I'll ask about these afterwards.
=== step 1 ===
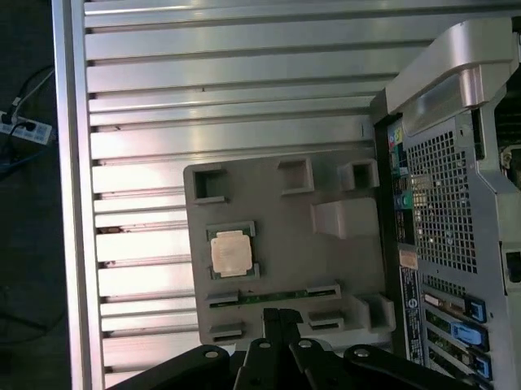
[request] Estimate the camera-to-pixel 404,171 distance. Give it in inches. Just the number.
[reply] 13.1
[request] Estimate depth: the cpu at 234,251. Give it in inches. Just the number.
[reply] 13.8
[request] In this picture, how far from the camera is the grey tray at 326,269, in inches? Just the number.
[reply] 14.5
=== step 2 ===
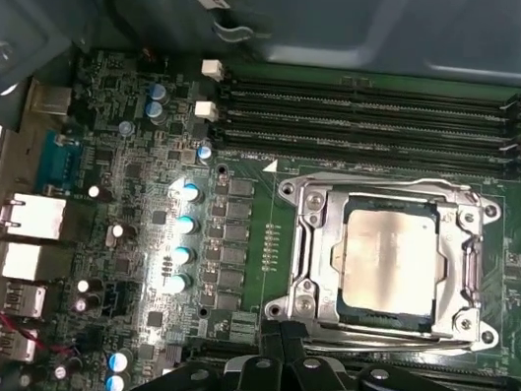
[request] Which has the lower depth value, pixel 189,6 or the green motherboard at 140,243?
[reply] pixel 189,6
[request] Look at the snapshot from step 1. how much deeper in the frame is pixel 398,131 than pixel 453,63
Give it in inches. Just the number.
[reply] 4.7
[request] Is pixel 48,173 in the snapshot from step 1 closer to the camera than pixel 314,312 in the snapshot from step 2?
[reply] No.
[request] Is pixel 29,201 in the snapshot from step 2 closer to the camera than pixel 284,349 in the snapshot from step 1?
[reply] No.
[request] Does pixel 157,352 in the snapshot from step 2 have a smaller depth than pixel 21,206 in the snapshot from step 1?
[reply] Yes.
